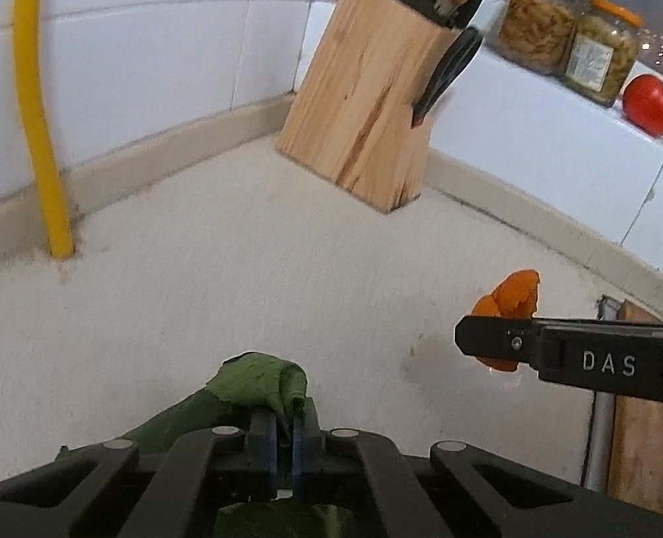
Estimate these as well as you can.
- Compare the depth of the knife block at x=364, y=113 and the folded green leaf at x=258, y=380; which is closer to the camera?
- The folded green leaf.
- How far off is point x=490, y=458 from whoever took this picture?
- 8.9cm.
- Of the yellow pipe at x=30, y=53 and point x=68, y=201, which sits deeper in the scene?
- Point x=68, y=201.
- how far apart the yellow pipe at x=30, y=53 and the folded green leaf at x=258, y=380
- 27.3cm.
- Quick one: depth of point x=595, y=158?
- 48.2cm.
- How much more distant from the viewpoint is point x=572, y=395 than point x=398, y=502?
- 27.9cm.
